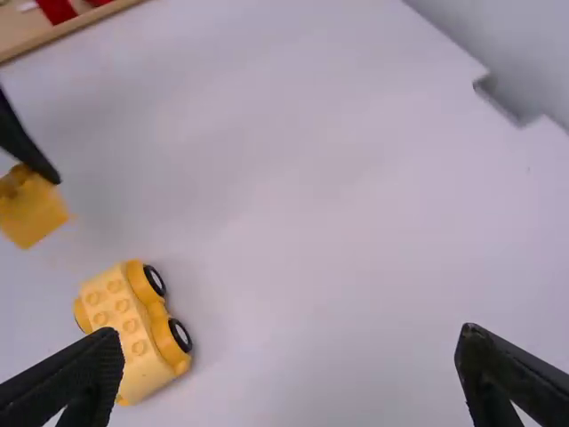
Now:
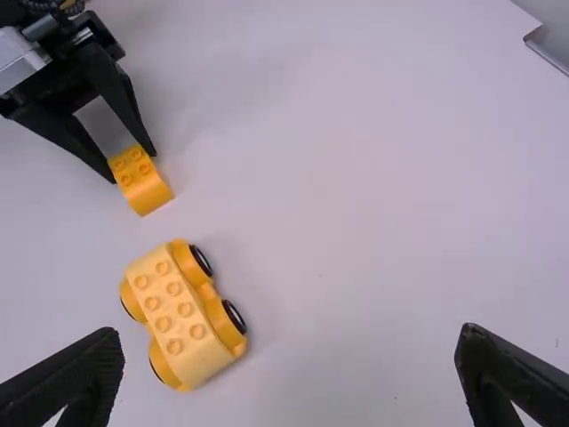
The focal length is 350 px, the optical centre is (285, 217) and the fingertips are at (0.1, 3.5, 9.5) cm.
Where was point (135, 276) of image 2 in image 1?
[88, 292]
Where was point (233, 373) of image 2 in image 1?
[175, 388]
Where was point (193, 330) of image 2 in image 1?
[135, 346]
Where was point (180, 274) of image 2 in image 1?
[131, 293]
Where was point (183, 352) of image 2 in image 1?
[124, 367]
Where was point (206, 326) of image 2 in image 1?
[148, 343]
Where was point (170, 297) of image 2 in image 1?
[117, 314]
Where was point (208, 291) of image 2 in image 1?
[157, 310]
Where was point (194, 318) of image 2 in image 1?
[138, 334]
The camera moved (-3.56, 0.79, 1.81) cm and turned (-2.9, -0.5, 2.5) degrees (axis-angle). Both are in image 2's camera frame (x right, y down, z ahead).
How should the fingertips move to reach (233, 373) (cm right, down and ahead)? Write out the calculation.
Same point in image 1: (175, 388)
Lens distortion: small
With the camera's turn undone = (175, 388) rotated by (2.9, 0.5, -2.5) degrees = (188, 371)
Disparity in x = 188 − 233 = -45 px
Pixels from centre = 188 − 285 = -97 px
Depth = (focal length × move right − pixels from centre × move ahead) / disparity = (350 × (-3.56) − (-97) × 1.81) / (-45) = (-1246 − (-175.57)) / (-45) = -1070.43 / (-45) = 23.8 cm
Right of the camera = (x − centre x) × depth / focal length = (233 − 285) × 23.8 / 350 = -3.5 cm
Down from the camera = (y − centre y) × depth / focal length = (373 − 217) × 23.8 / 350 = 10.6 cm
From the fingertips = (right, down, depth) − fingertips = (-3.5, 10.6, 23.8) − (0.1, 3.5, 9.5) = (-3.6, 7.1, 14.3) cm
Would the fingertips close on that exact spot? no
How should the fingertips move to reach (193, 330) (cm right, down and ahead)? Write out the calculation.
Same point in image 1: (135, 346)
Lens distortion: small
With the camera's turn undone = (135, 346) rotated by (2.9, 0.5, -2.5) degrees = (146, 332)
Disparity in x = 146 − 193 = -47 px
Pixels from centre = 146 − 285 = -139 px
Depth = (focal length × move right − pixels from centre × move ahead) / disparity = (350 × (-3.56) − (-139) × 1.81) / (-47) = (-1246 − (-251.59)) / (-47) = -994.41 / (-47) = 21.2 cm
Right of the camera = (x − centre x) × depth / focal length = (193 − 285) × 21.2 / 350 = -5.6 cm
Down from the camera = (y − centre y) × depth / focal length = (330 − 217) × 21.2 / 350 = 6.8 cm
From the fingertips = (right, down, depth) − fingertips = (-5.6, 6.8, 21.2) − (0.1, 3.5, 9.5) = (-5.7, 3.3, 11.7) cm
Would the fingertips close on that exact spot? no
